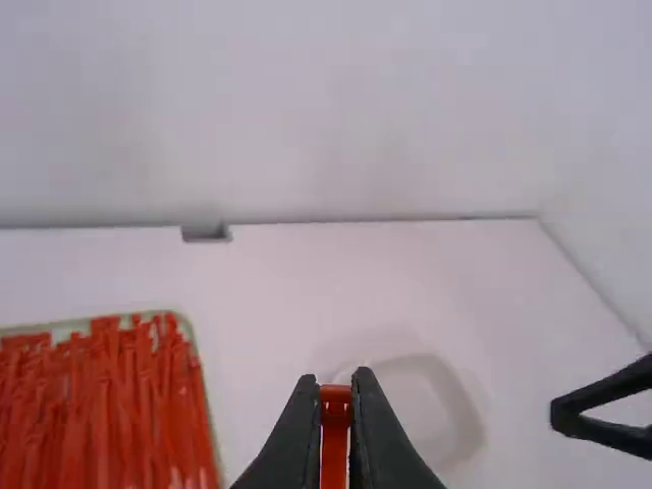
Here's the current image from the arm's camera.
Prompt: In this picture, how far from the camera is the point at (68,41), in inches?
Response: 13.5 inches.

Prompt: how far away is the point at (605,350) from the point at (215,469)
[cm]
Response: 72.6 centimeters.

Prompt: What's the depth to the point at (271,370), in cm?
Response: 44.9 centimeters.

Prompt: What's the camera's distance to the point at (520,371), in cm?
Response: 60.9 centimeters.

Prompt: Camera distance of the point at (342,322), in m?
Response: 0.534 meters.

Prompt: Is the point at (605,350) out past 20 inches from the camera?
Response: Yep.

